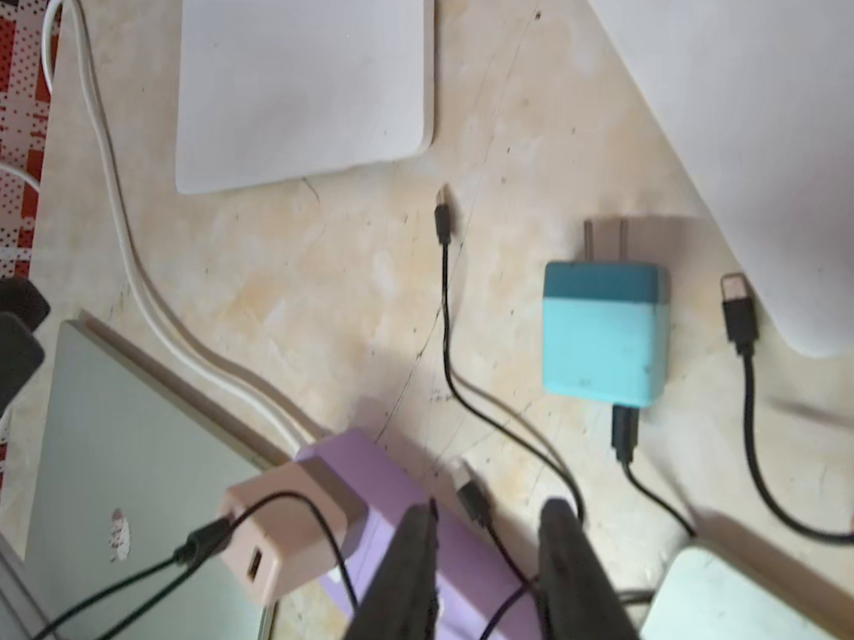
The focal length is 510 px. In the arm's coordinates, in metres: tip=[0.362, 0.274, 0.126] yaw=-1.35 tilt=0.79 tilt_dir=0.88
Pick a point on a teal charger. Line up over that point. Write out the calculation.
Teal charger: pixel (605, 330)
Spot straight below the gripper: (628, 451)
Error right in the image: about -0.004 m
Error up in the image: about 0.039 m
Image right, in the arm's axes = (cos(yaw), sin(yaw)) = (cos(-1.35), sin(-1.35)) = (0.219, -0.976)
Image up, in the arm's axes = (-sin(yaw), cos(yaw)) = (0.976, 0.219)
Move = error right * image right + error up * image up = -0.004 * (0.219, -0.976) + 0.039 * (0.976, 0.219) = (0.037, 0.012) m
New position = tip + move = (0.362, 0.274) + (0.037, 0.012) = (0.399, 0.286) m
Length of the move = sqrt(0.037^2 + 0.012^2) = 0.039 m
Already lined up (within 0.02 m)? 0.039 >= 0.02, so no
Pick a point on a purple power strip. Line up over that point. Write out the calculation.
Purple power strip: pixel (380, 479)
Spot straight below the gripper: (628, 451)
Error right in the image: about -0.114 m
Error up in the image: about -0.026 m
Image right, in the arm's axes = (cos(yaw), sin(yaw)) = (cos(-1.35), sin(-1.35)) = (0.219, -0.976)
Image up, in the arm's axes = (-sin(yaw), cos(yaw)) = (0.976, 0.219)
Move = error right * image right + error up * image up = -0.114 * (0.219, -0.976) + (-0.026) * (0.976, 0.219) = (-0.050, 0.106) m
New position = tip + move = (0.362, 0.274) + (-0.050, 0.106) = (0.312, 0.380) m
Length of the move = sqrt((-0.050)^2 + 0.106^2) = 0.117 m
Already lined up (within 0.02 m)? 0.117 >= 0.02, so no
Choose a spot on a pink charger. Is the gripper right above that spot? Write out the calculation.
Pink charger: pixel (286, 527)
Spot straight below the gripper: (628, 451)
Error right in the image: about -0.115 m
Error up in the image: about -0.030 m
Image right, in the arm's axes = (cos(yaw), sin(yaw)) = (cos(-1.35), sin(-1.35)) = (0.219, -0.976)
Image up, in the arm's axes = (-sin(yaw), cos(yaw)) = (0.976, 0.219)
Move = error right * image right + error up * image up = -0.115 * (0.219, -0.976) + (-0.030) * (0.976, 0.219) = (-0.054, 0.106) m
New position = tip + move = (0.362, 0.274) + (-0.054, 0.106) = (0.308, 0.380) m
Length of the move = sqrt((-0.054)^2 + 0.106^2) = 0.119 m
Lined up (within 0.02 m)? 0.119 >= 0.02, so no
